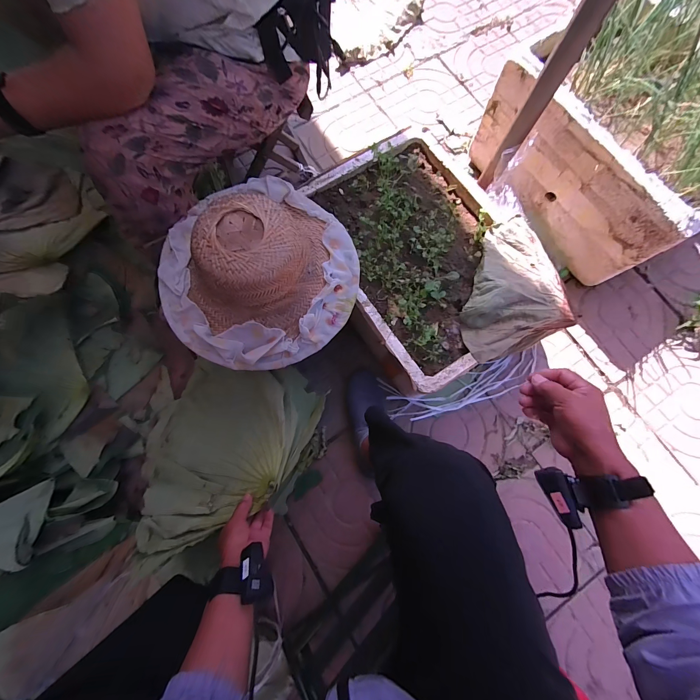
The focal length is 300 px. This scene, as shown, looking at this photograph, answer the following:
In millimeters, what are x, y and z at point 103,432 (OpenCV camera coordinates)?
(-627, 211, 759)

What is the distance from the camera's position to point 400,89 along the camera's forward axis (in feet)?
3.496

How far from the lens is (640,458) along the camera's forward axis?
2.626 feet

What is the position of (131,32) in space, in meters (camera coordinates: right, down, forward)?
(-0.297, -0.432, 0.406)

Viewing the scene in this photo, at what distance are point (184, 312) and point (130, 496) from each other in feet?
1.884

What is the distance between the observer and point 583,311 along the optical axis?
2.974ft

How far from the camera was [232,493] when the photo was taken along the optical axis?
0.631 metres

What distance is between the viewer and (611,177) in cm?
67.1

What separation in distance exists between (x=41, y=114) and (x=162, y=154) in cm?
14.8

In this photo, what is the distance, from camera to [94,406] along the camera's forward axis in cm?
77.0

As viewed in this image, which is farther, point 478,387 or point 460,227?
point 478,387

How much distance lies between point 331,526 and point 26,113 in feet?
3.054

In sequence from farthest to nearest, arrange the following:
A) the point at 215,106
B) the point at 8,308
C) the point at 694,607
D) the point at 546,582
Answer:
the point at 546,582
the point at 8,308
the point at 215,106
the point at 694,607

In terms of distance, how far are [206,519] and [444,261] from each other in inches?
29.89

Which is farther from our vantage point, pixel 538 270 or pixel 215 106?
pixel 538 270

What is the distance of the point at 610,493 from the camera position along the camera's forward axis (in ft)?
1.154

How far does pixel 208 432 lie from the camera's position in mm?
772

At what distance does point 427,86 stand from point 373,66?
0.210m

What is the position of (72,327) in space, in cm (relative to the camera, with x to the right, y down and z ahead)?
(-74.0, -6.1, 79.7)

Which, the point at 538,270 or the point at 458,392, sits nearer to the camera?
the point at 538,270

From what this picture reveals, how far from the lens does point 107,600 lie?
66.5 cm

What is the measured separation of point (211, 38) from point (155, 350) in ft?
2.291

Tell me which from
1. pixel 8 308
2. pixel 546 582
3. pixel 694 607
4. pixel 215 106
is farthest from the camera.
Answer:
pixel 546 582
